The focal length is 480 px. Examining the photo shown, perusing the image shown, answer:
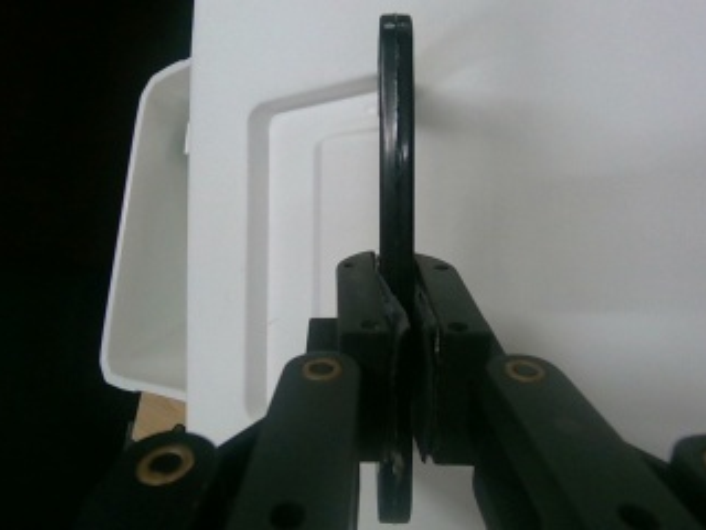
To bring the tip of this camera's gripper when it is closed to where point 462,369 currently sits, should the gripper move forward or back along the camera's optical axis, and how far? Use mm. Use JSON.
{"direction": "back", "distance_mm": 36}

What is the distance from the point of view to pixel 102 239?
42.66 inches

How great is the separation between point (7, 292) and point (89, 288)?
0.505 feet

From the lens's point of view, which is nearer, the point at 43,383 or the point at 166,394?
the point at 166,394

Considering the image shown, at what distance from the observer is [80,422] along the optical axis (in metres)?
1.05

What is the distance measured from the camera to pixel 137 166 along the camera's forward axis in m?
0.37

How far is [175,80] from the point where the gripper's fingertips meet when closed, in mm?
332

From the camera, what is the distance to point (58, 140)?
100.3 centimetres

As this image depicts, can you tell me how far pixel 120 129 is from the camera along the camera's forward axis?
1055 millimetres

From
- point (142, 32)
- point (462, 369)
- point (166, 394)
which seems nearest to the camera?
point (462, 369)

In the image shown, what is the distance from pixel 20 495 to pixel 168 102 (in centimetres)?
99.9

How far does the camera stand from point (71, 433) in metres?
1.04

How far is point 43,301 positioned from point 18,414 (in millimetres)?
235

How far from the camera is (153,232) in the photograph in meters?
0.38

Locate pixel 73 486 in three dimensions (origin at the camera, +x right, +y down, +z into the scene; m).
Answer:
(-0.612, 0.487, 1.041)

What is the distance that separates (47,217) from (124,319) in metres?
0.83

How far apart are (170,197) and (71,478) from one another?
95.1 cm

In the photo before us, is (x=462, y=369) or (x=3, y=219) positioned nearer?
(x=462, y=369)

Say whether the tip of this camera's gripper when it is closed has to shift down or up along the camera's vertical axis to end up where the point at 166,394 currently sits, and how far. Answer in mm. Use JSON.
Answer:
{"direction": "down", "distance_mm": 79}

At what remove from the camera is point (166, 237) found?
15.23 inches

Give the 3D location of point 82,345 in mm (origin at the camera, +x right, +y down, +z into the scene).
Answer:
(-606, 181, 1067)

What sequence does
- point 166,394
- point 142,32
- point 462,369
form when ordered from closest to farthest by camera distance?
point 462,369
point 166,394
point 142,32

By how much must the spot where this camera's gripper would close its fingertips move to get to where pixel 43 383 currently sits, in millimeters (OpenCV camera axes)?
(-669, 246, 900)

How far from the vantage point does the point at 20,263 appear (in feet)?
3.30

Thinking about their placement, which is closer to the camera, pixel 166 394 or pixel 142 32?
pixel 166 394

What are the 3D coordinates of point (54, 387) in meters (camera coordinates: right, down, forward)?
(-0.646, 0.265, 1.026)

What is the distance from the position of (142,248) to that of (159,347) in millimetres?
79
